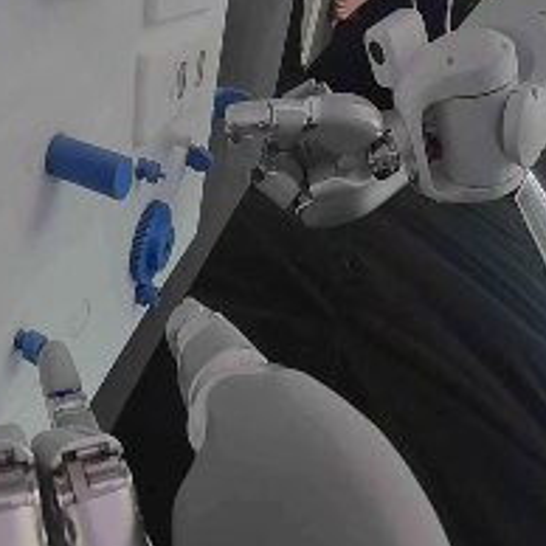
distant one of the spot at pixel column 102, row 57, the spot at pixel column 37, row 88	The spot at pixel column 102, row 57
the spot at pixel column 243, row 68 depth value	48.4 centimeters
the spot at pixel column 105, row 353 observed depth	29.3 centimeters
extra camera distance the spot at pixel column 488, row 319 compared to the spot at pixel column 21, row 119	132.9 centimeters
